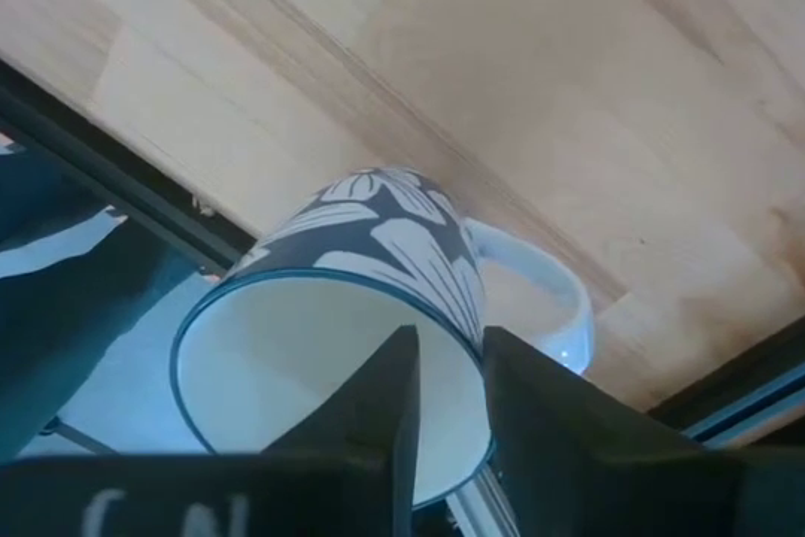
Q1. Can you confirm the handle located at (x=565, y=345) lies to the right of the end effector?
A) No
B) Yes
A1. B

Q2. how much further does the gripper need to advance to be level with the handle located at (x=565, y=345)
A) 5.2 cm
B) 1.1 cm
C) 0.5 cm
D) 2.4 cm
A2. D

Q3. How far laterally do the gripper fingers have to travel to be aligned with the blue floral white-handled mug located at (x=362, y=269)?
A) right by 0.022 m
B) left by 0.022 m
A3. B

